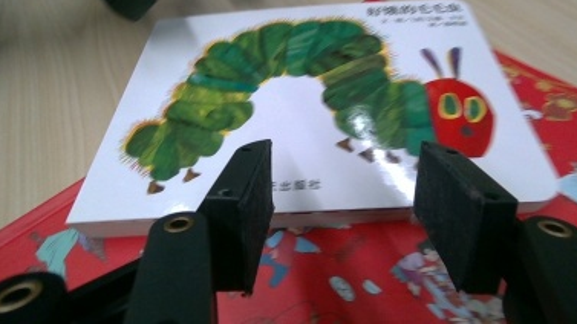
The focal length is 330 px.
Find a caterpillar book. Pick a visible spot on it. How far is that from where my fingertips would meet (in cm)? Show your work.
Where the fingertips would meet: pixel (338, 159), depth ~ 11.2 cm
Caterpillar book: pixel (309, 110), depth ~ 14.4 cm
Ahead = object depth - fingertip depth = 14.4 - 11.2 = 3.2 cm
Right of the fingertips ~ -1.0 cm
Down from the fingertips ~ -1.9 cm
Straight-line distance = sqrt(ahead**2 + right**2 + down**2) = sqrt(3.2**2 + (-1.0)**2 + (-1.9)**2) = 3.9 cm
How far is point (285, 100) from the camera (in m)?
0.149
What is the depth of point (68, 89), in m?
0.206
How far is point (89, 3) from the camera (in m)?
0.269
